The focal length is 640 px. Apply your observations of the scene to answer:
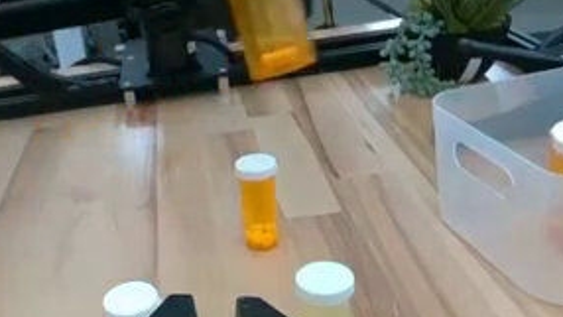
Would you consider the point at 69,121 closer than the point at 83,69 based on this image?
Yes

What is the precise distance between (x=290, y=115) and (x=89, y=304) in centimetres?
32.0

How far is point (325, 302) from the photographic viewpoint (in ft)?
0.944

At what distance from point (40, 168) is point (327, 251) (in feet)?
0.985

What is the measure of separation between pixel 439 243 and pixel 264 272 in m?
0.114

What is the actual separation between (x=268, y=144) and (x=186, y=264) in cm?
19.1

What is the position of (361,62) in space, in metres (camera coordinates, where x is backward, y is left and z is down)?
(-0.767, -0.086, -0.108)

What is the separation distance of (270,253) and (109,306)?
0.165m

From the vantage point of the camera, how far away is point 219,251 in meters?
0.435

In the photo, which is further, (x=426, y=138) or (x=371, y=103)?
(x=371, y=103)

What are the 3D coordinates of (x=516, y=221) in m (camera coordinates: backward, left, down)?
(-0.370, -0.124, 0.035)

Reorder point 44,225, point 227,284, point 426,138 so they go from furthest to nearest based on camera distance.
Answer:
point 426,138 > point 44,225 > point 227,284

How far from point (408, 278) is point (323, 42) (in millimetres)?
442

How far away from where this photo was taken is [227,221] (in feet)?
1.532

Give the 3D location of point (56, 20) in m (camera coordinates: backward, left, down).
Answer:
(-0.811, 0.293, -0.181)

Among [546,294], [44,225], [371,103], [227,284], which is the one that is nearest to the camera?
[546,294]

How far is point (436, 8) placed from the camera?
637 millimetres

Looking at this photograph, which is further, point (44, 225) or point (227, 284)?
point (44, 225)

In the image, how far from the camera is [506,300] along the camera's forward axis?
14.77 inches

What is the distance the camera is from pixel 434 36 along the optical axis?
0.634m

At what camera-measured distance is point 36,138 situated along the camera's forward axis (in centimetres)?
64.4

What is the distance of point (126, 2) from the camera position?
70.3 centimetres

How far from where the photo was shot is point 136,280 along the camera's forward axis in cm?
40.6
